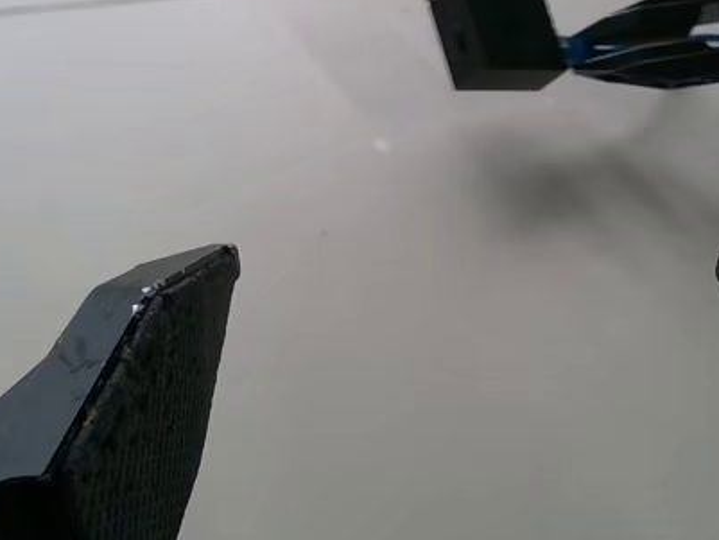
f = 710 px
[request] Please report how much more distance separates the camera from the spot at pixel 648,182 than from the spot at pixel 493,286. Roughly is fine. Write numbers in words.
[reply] five centimetres
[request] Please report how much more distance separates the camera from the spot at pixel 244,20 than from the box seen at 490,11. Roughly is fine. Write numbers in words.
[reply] five centimetres
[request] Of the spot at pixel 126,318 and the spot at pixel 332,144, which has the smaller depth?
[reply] the spot at pixel 126,318
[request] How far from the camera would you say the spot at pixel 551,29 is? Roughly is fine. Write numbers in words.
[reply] twenty-five centimetres
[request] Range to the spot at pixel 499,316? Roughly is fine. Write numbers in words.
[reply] twenty-two centimetres
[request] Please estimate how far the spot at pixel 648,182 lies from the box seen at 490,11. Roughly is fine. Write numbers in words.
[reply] ten centimetres
